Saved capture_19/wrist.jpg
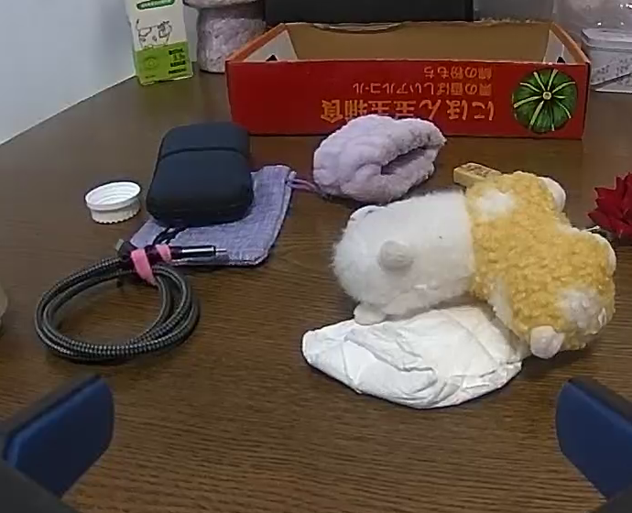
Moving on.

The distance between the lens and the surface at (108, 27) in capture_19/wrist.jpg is 102.8 cm.
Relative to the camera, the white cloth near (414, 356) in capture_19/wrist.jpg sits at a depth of 28.8 cm.
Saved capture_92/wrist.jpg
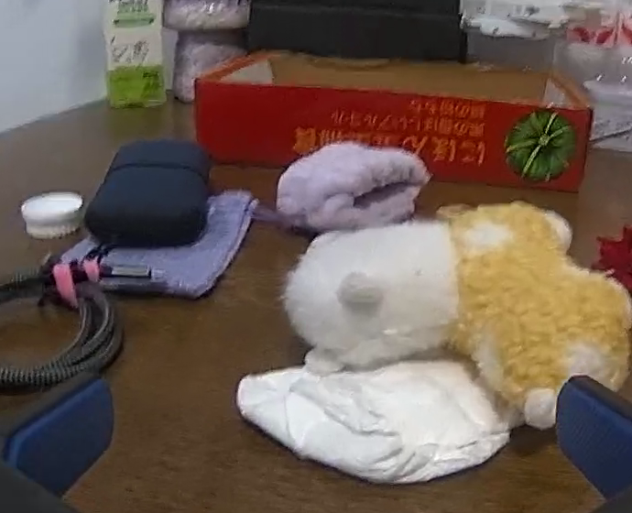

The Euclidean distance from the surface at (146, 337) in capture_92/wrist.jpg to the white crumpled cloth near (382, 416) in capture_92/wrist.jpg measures 12.8 cm.
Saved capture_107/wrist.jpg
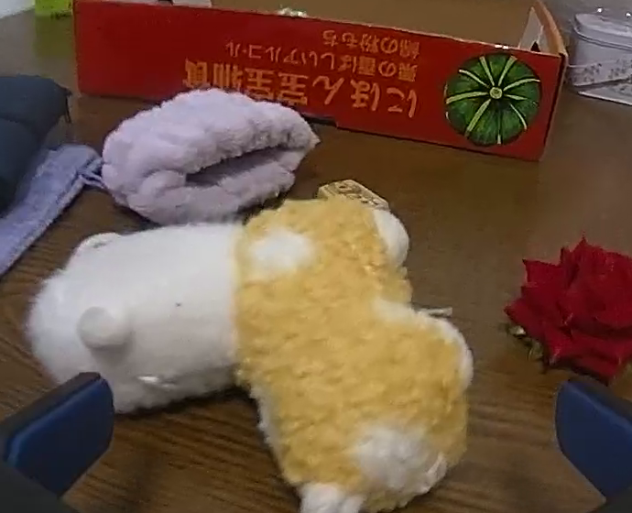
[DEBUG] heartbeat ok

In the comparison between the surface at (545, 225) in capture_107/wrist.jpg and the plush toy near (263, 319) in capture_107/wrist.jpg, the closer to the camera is the plush toy near (263, 319) in capture_107/wrist.jpg.
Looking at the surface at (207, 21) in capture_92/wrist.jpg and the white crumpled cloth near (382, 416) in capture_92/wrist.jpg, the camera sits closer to the white crumpled cloth near (382, 416) in capture_92/wrist.jpg.
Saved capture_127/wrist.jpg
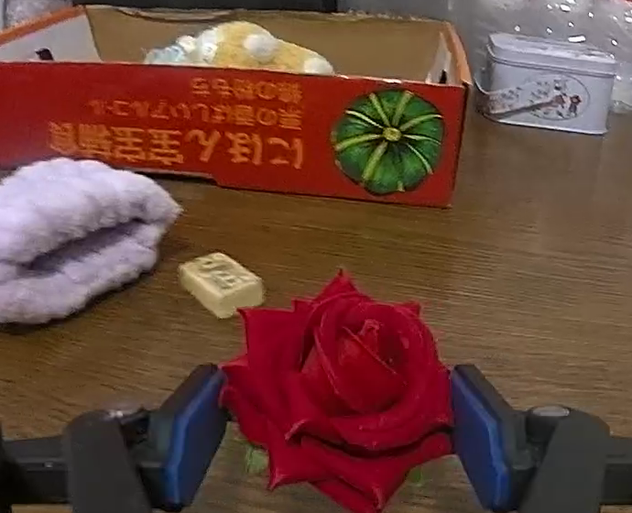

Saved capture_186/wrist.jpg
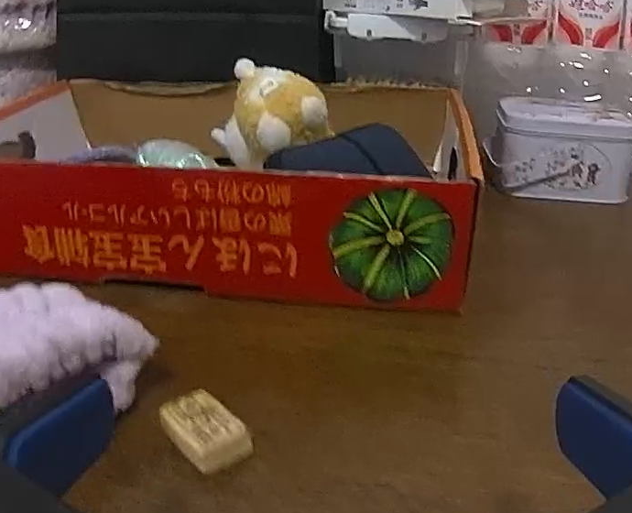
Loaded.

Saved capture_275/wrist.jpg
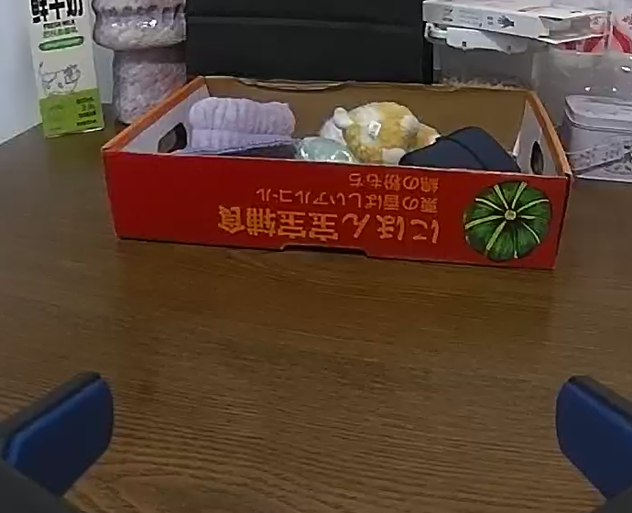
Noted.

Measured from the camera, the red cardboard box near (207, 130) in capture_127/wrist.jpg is 36.4 cm away.
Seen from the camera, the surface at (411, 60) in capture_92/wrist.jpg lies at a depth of 73.2 cm.
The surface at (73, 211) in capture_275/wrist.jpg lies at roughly 54.8 cm from the camera.
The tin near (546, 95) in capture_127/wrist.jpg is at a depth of 50.6 cm.
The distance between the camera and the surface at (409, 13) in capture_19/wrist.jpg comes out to 76.8 cm.
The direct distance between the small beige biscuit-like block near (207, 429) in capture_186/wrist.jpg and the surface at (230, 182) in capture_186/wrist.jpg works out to 12.6 cm.
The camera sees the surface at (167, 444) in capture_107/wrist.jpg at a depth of 20.0 cm.
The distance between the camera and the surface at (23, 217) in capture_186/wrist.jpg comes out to 34.3 cm.
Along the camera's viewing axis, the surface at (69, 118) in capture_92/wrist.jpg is 75.4 cm out.
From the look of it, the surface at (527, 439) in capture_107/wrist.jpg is 21.0 cm from the camera.
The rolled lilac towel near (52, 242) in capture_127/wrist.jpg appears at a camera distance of 24.3 cm.
